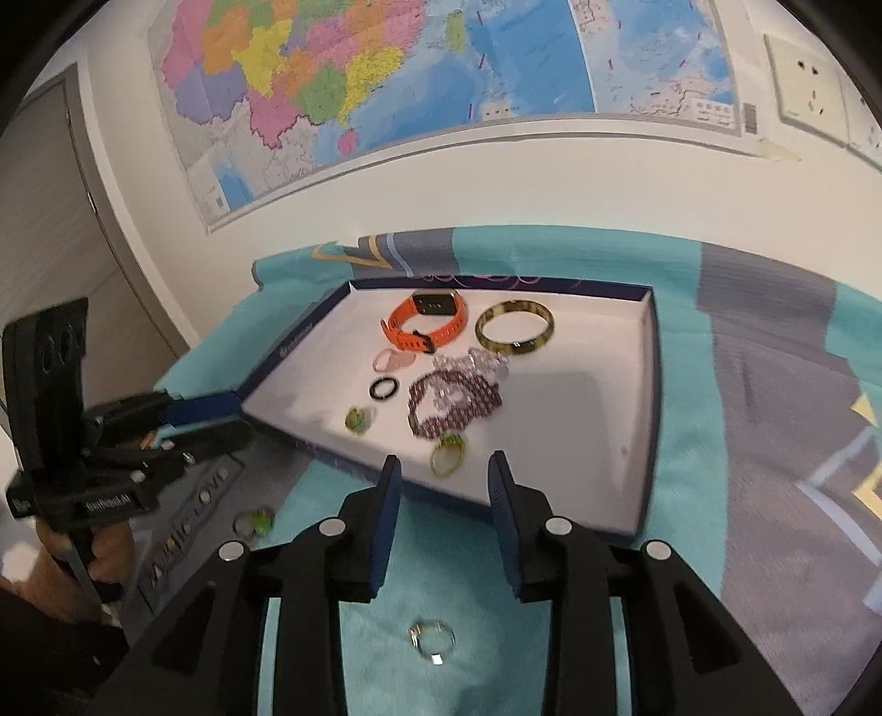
**If the map were pushed sideways until it fit snugly against the orange watch, which way would it travel in the photo, left or right?**
Right.

**In a copy of this image mirrored left-to-right, is the orange watch to the left or right of the map?**
Left.

